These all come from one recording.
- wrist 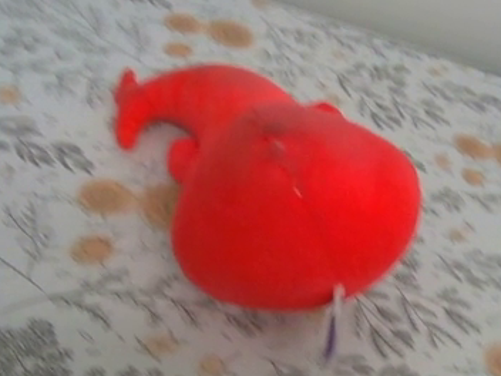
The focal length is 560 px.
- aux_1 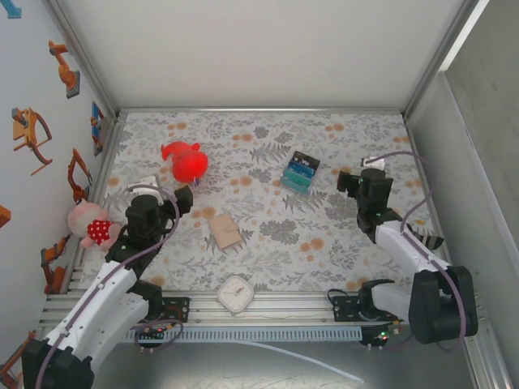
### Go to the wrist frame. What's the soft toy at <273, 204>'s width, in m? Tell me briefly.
The estimated width of the soft toy at <273, 204> is 0.110 m.

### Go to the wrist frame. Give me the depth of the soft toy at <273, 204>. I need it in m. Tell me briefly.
The camera sees the soft toy at <273, 204> at a depth of 0.247 m.

